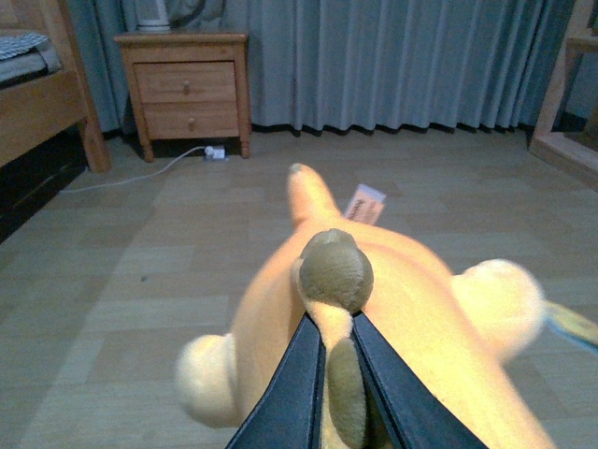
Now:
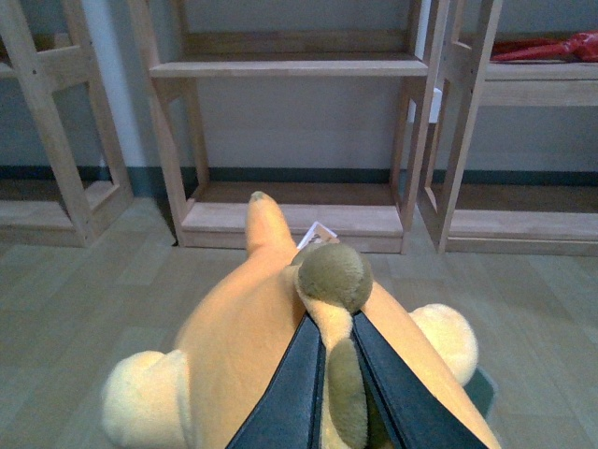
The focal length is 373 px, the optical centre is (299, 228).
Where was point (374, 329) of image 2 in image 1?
on the gripper
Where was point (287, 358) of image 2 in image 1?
on the gripper
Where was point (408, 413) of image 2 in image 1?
on the gripper
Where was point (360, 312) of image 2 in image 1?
on the gripper
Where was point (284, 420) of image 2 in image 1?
on the gripper
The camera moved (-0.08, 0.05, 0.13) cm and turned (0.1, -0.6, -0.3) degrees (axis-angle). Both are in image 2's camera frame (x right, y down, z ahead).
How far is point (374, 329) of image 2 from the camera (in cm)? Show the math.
Match in image 1: it moves with the camera, so can't triangulate
Depth ≈ 8.8 cm
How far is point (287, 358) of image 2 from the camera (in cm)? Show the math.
Match in image 1: it moves with the camera, so can't triangulate
Depth ≈ 7.7 cm
